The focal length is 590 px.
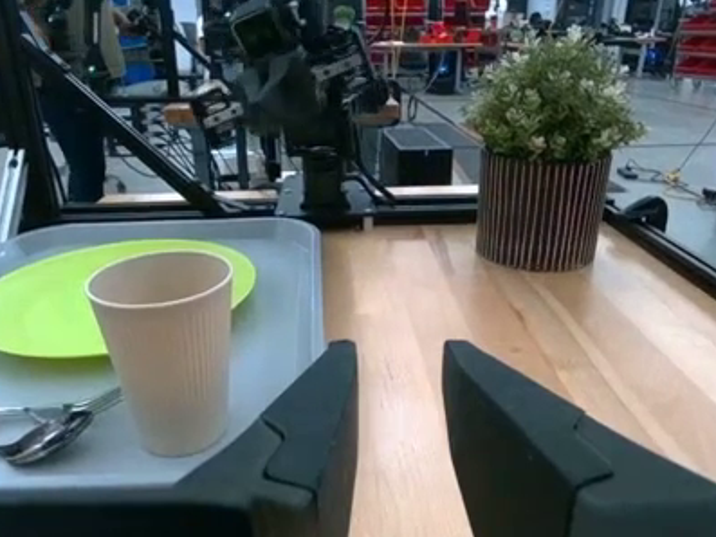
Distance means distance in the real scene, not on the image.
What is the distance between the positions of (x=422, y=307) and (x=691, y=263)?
0.297m

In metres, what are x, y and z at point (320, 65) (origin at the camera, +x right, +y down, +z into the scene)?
(-0.037, -0.195, 0.565)

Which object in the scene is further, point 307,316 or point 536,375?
point 307,316

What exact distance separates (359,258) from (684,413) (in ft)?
1.187

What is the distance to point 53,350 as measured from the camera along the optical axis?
0.448 metres

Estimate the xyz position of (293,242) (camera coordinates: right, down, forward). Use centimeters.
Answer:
(-7.6, -3.0, 68.7)

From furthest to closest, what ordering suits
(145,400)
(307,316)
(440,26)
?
(440,26) > (307,316) > (145,400)

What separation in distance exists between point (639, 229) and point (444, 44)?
4.267m

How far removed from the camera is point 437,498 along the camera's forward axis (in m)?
0.322

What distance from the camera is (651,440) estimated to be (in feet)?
1.208

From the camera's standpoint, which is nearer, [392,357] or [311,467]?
[311,467]

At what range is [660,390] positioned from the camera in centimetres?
41.9

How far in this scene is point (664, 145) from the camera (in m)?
4.277

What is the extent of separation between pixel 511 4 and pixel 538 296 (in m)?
4.709

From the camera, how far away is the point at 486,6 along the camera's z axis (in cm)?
462.3

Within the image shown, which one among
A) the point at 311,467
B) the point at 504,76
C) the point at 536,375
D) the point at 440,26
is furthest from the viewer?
the point at 440,26

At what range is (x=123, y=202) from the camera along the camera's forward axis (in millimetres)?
777

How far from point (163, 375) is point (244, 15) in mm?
387

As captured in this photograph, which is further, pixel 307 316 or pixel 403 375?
pixel 307 316

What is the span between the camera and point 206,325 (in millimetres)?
321

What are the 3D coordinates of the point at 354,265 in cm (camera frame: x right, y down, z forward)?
(-0.4, -0.3, 63.8)

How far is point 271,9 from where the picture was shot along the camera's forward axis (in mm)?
550

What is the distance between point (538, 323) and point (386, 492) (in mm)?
246
